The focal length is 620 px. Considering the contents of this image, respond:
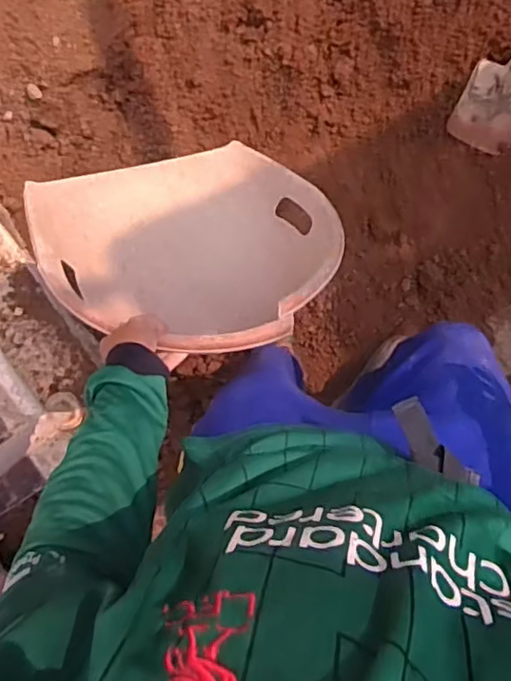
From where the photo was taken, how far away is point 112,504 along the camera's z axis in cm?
50.8

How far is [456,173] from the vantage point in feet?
4.497

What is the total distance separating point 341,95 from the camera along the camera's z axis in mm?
1345

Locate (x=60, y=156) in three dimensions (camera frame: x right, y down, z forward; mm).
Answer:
(-438, -414, 1392)

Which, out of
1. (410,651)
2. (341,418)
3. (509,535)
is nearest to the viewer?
(410,651)

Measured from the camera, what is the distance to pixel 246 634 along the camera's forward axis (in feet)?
0.866

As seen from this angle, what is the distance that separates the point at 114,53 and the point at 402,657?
4.544 ft

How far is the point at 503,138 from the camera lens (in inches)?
52.62

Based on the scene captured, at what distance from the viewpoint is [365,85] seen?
1.346 m

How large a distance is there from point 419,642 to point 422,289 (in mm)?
1194

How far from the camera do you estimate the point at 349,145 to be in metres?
1.359

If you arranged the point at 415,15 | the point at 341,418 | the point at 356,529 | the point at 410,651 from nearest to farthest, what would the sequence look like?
the point at 410,651 → the point at 356,529 → the point at 341,418 → the point at 415,15

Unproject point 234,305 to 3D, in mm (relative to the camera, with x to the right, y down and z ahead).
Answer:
(-31, -51, 916)

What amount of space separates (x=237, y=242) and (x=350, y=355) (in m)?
0.564

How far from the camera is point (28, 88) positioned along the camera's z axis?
53.94 inches

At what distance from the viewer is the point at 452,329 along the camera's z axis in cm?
85.7

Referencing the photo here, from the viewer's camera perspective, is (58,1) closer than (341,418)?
No

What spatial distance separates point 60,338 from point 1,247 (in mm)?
233

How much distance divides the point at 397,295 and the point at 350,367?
7.79 inches

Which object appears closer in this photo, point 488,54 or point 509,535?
point 509,535

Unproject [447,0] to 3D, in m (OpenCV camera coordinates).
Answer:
(0.404, -0.715, 1.291)

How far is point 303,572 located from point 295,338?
1163 mm

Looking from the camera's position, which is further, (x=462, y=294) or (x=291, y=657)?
(x=462, y=294)
